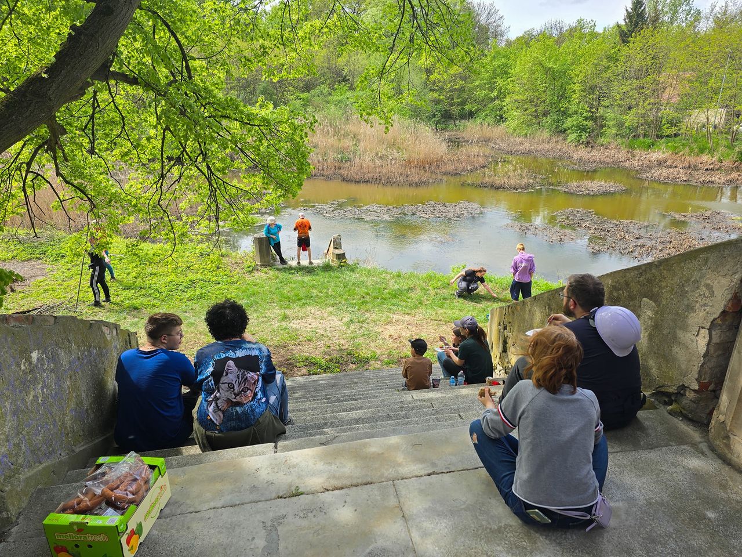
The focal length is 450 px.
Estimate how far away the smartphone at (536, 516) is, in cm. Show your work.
Edge pixels: (529, 509), (548, 523)
Real size across the line of sight ≈ 11.2 cm
Apparent size = √((548 − 529)² + (523 − 509)²) = 24 px
Distance from the camera = focal length × real size / apparent size = 450 × 11.2 / 24 = 210.0 cm
